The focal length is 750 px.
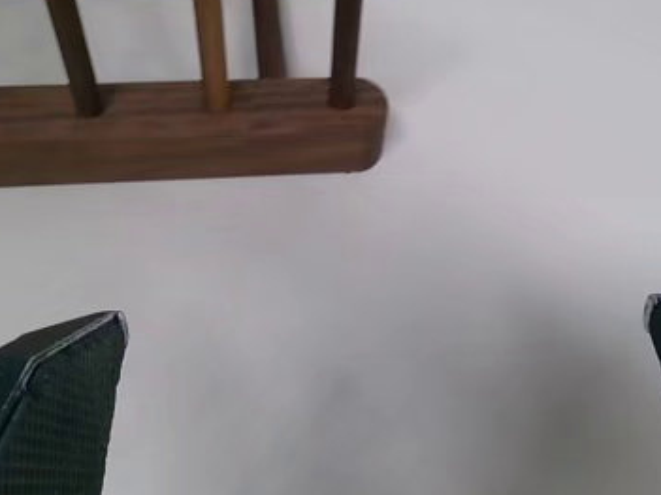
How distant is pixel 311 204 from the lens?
0.222 meters

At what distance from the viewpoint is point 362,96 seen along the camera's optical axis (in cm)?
22.1

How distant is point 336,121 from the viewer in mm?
217

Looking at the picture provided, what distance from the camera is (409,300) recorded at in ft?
0.660

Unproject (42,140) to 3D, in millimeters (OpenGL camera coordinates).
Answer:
(-82, 30, -211)

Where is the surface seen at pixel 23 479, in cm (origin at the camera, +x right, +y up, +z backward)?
(-2.9, -2.2, -6.8)

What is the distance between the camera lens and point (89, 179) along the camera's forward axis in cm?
22.5

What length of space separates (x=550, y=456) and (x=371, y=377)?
0.153 ft

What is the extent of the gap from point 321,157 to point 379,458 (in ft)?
0.303

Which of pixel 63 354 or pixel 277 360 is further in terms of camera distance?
pixel 277 360

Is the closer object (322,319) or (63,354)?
(63,354)

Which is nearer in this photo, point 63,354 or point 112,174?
point 63,354

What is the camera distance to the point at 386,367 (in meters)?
0.190

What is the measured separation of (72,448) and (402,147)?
0.566ft

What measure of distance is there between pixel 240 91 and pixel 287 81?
1.4 centimetres

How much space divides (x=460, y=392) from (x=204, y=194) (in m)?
0.096

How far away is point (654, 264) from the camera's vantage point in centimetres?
20.6

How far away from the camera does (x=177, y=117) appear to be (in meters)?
0.220

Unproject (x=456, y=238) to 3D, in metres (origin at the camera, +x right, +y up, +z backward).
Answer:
(0.036, 0.002, -0.213)

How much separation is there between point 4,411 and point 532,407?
14.2 centimetres

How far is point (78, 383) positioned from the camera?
83 mm
